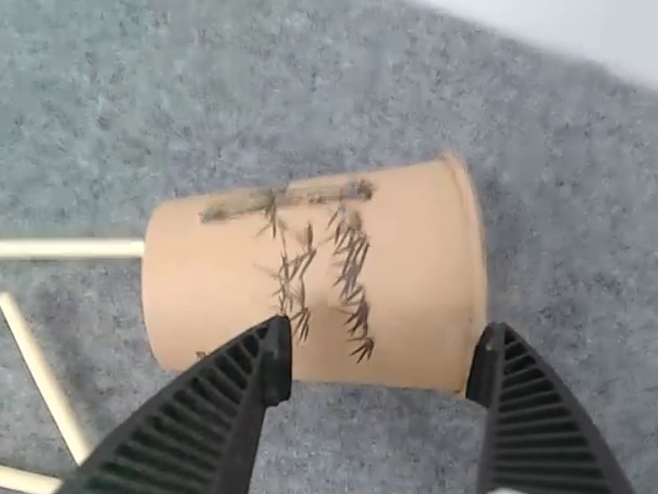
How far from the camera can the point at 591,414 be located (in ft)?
0.654

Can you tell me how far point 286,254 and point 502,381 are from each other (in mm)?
64

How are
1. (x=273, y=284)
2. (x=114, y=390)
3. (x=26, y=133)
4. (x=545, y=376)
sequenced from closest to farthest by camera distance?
(x=545, y=376), (x=273, y=284), (x=114, y=390), (x=26, y=133)

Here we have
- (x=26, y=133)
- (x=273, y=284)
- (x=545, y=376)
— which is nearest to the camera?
(x=545, y=376)

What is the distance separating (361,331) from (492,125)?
130mm

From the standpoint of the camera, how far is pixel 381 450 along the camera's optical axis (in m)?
0.189

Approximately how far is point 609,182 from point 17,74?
9.57 inches

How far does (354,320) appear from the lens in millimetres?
143

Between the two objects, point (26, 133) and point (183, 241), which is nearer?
point (183, 241)

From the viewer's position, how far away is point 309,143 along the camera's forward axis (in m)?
0.223

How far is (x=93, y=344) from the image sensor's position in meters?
0.192

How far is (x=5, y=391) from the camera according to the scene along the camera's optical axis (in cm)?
18.6

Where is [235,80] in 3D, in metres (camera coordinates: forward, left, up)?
(0.229, 0.039, 0.069)

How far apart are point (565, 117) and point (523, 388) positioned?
170 mm

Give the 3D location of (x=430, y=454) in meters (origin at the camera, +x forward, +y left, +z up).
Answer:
(0.190, -0.035, -0.071)

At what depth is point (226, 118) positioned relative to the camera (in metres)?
0.223

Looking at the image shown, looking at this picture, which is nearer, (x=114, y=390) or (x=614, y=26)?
(x=114, y=390)

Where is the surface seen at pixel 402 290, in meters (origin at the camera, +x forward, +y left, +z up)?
(0.140, -0.019, -0.011)

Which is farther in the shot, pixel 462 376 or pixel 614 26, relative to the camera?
pixel 614 26

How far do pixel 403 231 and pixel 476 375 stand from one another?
0.136 feet

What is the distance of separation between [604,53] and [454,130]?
78 mm

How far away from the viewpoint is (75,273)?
0.200 m

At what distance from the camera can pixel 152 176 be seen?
21.3cm
